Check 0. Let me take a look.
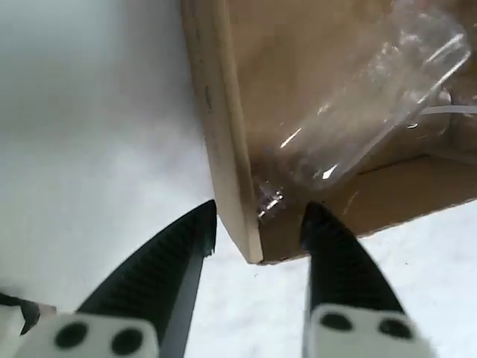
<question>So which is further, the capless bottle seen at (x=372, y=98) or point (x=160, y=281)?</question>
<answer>The capless bottle seen at (x=372, y=98).</answer>
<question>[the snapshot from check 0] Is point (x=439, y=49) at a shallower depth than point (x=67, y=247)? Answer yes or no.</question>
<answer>No.</answer>
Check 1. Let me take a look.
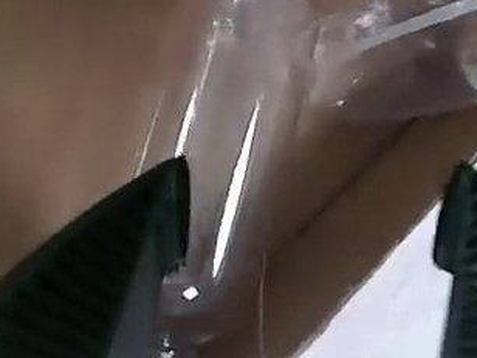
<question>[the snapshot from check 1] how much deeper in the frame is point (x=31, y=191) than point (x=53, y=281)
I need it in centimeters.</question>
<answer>Around 10.8 cm.</answer>
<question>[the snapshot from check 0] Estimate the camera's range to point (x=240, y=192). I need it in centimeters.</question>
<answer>Around 12.1 cm.</answer>
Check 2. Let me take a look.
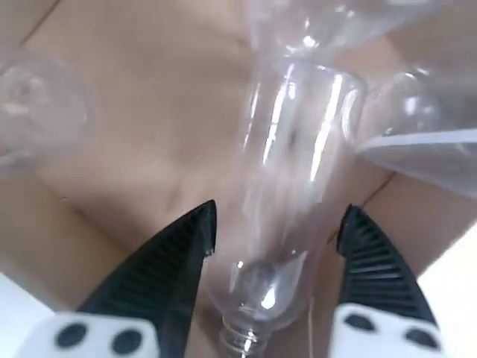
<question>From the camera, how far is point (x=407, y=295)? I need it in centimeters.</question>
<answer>Around 8.7 cm.</answer>
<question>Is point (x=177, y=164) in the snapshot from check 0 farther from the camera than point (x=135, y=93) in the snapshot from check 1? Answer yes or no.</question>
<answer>No.</answer>
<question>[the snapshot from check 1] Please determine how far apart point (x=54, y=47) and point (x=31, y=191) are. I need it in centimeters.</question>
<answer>Around 4.5 cm.</answer>
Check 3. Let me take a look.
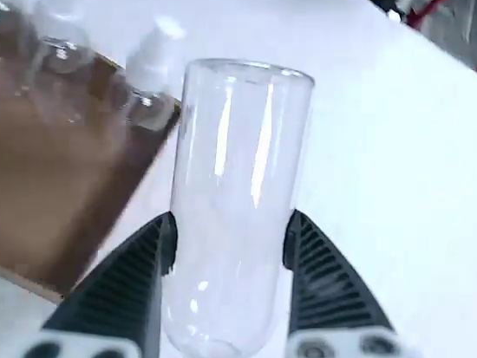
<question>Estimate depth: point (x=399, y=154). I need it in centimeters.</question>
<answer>Around 38.2 cm.</answer>
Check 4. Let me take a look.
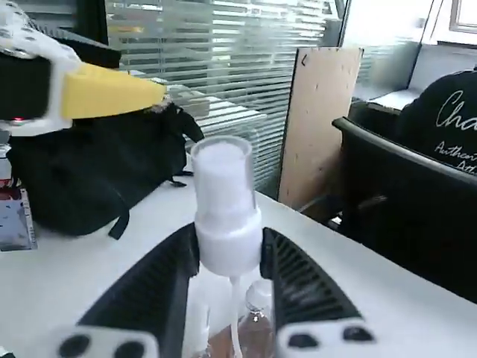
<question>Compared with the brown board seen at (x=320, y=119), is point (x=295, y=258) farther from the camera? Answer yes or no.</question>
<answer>No.</answer>
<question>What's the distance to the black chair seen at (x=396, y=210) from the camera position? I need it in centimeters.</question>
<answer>Around 60.9 cm.</answer>
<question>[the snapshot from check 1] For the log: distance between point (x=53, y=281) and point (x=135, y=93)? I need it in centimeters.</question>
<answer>Around 12.5 cm.</answer>
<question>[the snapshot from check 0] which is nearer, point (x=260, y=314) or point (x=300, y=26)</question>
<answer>Point (x=300, y=26).</answer>
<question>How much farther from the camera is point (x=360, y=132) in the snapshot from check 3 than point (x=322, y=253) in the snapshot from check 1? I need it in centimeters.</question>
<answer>16.8 cm.</answer>
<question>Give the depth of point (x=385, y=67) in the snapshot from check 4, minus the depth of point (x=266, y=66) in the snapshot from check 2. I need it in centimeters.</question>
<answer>133.2 cm.</answer>
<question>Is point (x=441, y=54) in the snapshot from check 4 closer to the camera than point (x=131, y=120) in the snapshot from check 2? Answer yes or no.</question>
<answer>No.</answer>
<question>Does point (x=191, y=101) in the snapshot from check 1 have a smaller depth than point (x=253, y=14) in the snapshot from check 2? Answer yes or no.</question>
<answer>No.</answer>
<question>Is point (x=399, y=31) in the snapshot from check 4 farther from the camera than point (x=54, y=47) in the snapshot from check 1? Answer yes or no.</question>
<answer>Yes.</answer>
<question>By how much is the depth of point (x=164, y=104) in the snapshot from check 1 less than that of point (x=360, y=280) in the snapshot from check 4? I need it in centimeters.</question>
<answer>28.0 cm.</answer>
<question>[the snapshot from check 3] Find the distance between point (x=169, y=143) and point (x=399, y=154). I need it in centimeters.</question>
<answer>Around 22.4 cm.</answer>
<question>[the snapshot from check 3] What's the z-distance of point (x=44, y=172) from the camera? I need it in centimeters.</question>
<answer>Around 28.8 cm.</answer>
